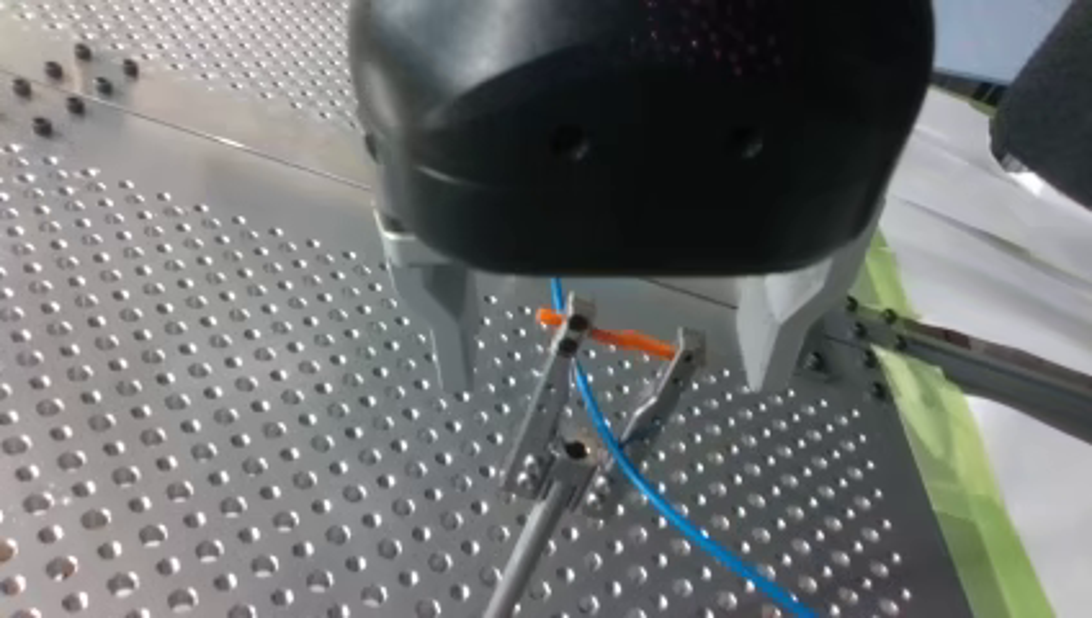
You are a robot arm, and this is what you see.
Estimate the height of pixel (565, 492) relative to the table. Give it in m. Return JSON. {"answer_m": 0.109}
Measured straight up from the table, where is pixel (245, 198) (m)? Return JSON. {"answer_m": 0.000}
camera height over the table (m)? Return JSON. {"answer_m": 0.264}
